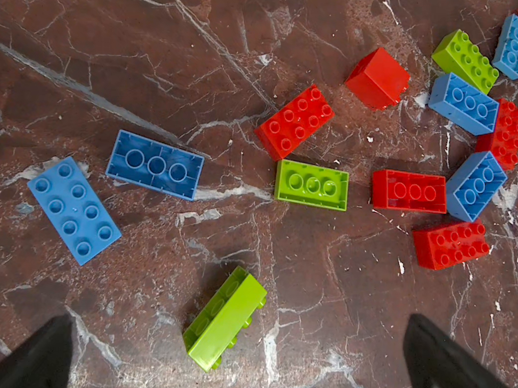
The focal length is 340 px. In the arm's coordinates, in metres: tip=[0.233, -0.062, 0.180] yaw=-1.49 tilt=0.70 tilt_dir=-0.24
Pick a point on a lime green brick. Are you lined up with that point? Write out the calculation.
Lime green brick: at (224, 321)
Going straight down, the gripper lands at: (174, 261)
Gap right in the picture ≈ 0.032 m
Gap up in the picture ≈ -0.035 m
Picture right, in the arm's axes = (cos(yaw), sin(yaw)) = (cos(-1.49), sin(-1.49)) = (0.081, -0.997)
Picture up, in the arm's axes = (-sin(yaw), cos(yaw)) = (0.997, 0.081)
Move = gap right × picture right + gap up × picture up = 0.032 × (0.081, -0.997) + (-0.035) × (0.997, 0.081) = (-0.032, -0.035) m
Goal = tip + move = (0.233, -0.062) + (-0.032, -0.035) = (0.201, -0.097) m
Distance to move = √((-0.032)² + (-0.035)²) = 0.047 m
Lined up (within 0.02 m)? 0.047 ≥ 0.02, so no
